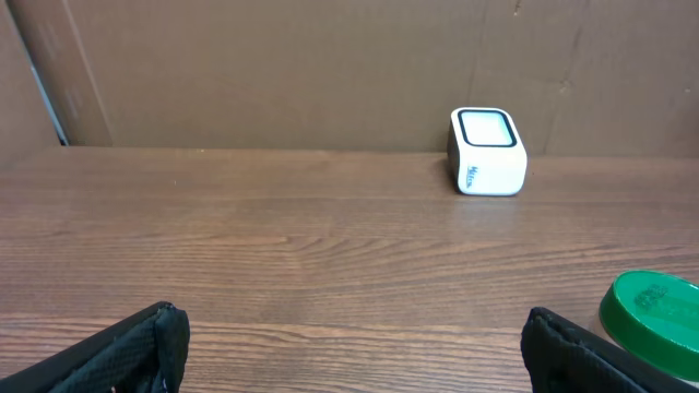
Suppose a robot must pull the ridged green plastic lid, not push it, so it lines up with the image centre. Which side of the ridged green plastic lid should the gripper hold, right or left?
Left.
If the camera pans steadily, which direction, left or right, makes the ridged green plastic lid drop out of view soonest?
Left.
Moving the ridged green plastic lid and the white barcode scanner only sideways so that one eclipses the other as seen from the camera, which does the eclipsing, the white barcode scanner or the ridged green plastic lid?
The ridged green plastic lid.
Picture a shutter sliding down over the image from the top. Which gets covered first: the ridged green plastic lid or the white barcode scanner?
The white barcode scanner.
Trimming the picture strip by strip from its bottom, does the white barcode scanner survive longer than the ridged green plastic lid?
Yes.
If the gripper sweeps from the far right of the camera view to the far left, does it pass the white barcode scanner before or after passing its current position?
Before.
